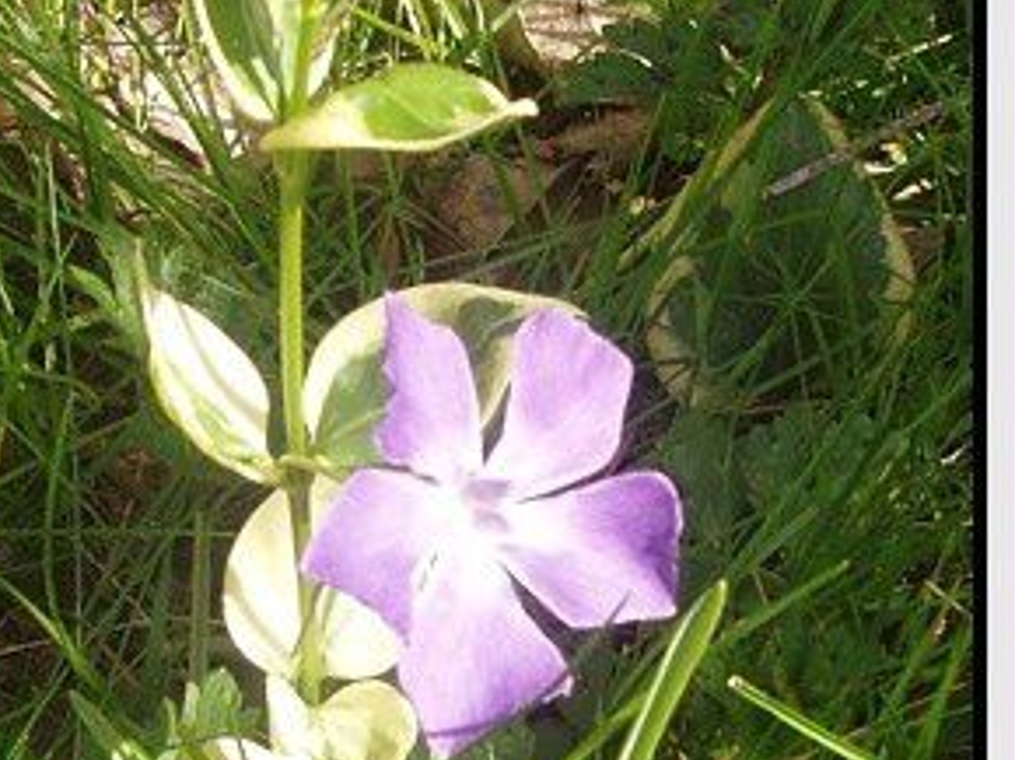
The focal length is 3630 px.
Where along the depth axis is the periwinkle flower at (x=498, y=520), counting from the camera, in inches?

17.3 in

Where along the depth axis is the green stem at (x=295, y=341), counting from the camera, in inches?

17.1 in

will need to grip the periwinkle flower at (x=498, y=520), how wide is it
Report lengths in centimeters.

4.1 cm

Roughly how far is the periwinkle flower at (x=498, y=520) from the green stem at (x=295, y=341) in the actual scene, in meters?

0.034 m

